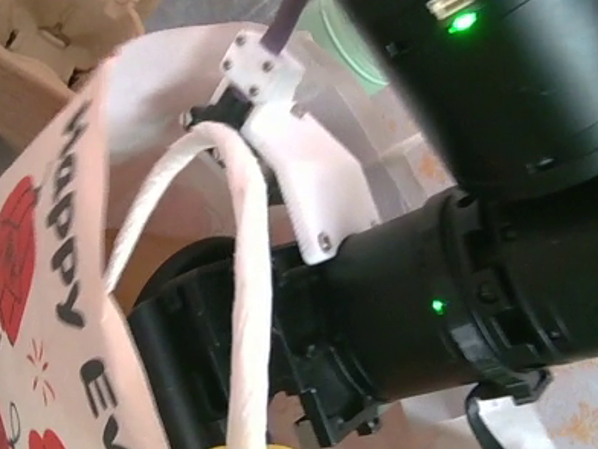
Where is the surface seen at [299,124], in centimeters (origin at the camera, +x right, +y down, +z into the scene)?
(0.0, -3.4, 20.9)

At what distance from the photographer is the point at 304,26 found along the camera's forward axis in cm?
53.6

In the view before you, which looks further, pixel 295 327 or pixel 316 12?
pixel 316 12

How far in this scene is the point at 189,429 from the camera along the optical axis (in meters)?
0.170

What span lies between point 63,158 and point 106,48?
260mm

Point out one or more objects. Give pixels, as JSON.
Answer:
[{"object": "white rope handle", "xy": [247, 344]}]

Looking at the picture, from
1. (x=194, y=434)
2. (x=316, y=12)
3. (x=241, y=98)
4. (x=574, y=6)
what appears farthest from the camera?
(x=316, y=12)

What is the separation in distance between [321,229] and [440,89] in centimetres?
7.2

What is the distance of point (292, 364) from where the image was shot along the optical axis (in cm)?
16.9

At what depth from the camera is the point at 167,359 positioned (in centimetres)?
17.3

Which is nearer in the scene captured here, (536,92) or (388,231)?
(536,92)

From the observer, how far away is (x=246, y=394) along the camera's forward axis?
0.079 m

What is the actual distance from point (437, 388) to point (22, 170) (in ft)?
0.485

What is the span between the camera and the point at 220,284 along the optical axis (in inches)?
6.89

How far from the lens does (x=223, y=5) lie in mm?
661

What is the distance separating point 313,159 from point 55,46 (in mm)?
276

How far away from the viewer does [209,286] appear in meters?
0.173

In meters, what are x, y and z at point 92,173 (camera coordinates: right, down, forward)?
(-0.056, -0.014, 0.159)
